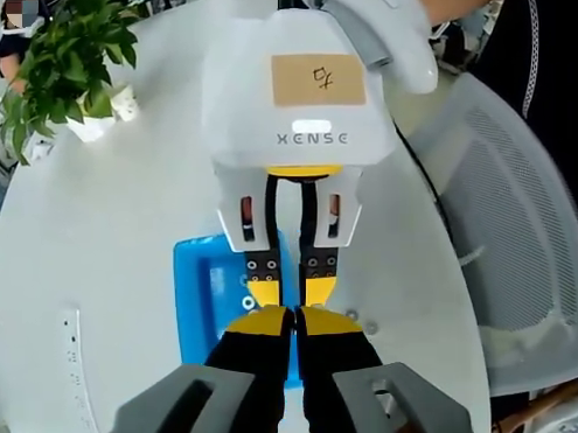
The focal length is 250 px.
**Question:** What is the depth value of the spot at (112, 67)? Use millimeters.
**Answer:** Roughly 630mm.

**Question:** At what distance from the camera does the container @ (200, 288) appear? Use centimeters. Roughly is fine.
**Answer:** Roughly 28cm.

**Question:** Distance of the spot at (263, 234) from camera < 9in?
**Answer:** Yes.

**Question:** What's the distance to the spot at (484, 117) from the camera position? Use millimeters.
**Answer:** Roughly 240mm.

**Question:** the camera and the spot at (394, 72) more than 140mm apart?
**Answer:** No.

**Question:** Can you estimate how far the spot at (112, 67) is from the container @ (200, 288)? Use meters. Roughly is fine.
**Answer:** Roughly 0.93m.

